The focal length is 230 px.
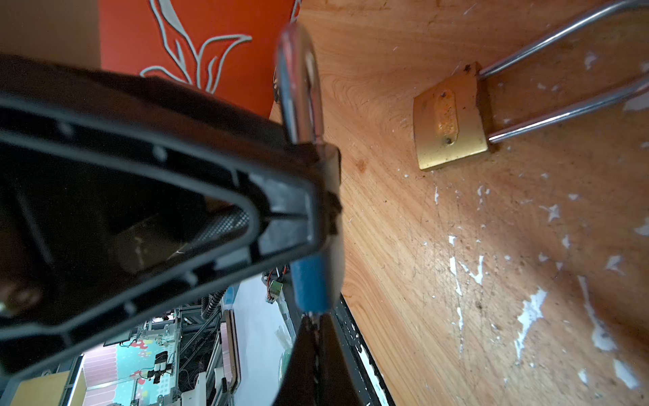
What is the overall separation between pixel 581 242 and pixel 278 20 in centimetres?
56.1

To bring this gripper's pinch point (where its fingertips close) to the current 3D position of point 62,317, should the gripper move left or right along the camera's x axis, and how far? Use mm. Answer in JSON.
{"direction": "left", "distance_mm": 54}

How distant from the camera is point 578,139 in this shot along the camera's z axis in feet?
0.368

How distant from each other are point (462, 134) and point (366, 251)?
0.128 m

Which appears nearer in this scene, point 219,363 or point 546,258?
point 546,258

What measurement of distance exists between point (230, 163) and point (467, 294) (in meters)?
0.167

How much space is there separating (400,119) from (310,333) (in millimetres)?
185

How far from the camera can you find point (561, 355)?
10.9 centimetres

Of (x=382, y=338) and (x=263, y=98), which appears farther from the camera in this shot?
(x=263, y=98)

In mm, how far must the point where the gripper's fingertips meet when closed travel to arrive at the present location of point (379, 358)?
143

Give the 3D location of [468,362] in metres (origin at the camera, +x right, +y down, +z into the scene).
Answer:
(0.095, 0.098, 0.142)

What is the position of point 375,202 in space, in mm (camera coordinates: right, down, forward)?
(57, 6, 222)

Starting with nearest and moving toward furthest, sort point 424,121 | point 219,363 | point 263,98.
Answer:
point 424,121 < point 263,98 < point 219,363

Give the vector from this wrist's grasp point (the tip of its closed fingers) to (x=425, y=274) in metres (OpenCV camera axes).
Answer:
(0.083, 0.005, 0.077)

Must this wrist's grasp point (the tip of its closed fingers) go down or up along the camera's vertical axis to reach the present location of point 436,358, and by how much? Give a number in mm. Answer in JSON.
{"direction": "down", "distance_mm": 56}

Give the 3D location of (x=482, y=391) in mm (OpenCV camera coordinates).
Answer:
(98, 108, 134)

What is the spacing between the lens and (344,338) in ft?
0.794

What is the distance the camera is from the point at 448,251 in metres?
0.159

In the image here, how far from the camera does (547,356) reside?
0.372 ft

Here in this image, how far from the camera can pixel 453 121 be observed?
0.149 m

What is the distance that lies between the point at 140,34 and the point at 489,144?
22.31 inches

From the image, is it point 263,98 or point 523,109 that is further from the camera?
point 263,98

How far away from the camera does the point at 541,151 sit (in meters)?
0.123

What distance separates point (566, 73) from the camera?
0.387ft

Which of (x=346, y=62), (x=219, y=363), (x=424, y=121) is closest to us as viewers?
(x=424, y=121)

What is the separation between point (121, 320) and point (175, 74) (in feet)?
1.807

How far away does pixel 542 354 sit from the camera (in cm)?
11.5
